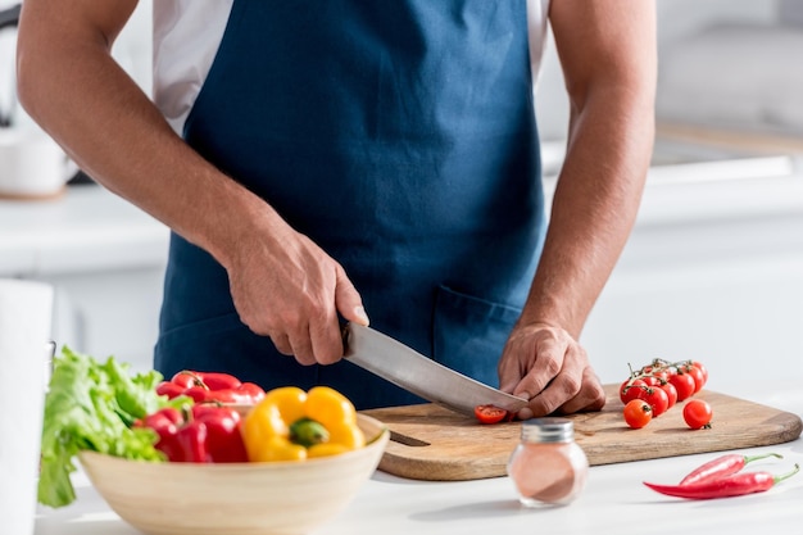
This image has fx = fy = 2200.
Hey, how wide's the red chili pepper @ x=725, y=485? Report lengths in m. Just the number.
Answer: 0.02
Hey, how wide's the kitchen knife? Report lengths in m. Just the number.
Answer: 0.04
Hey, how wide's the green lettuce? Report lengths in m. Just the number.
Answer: 0.13
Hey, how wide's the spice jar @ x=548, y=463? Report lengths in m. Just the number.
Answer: 0.07
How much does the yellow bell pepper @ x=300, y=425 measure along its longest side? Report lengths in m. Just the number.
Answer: 0.09
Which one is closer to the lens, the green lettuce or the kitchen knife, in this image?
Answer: green lettuce
